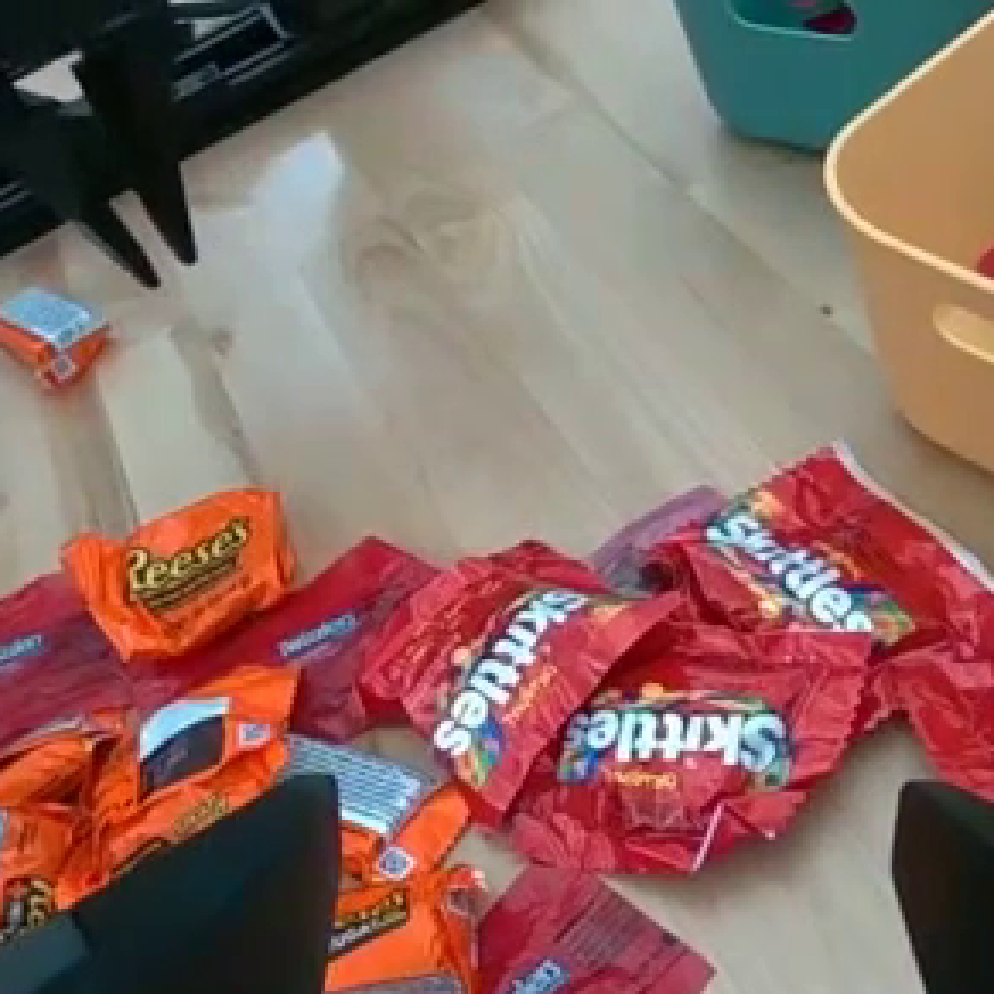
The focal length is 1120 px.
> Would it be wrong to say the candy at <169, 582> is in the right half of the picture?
yes
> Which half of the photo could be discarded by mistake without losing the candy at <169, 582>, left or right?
right
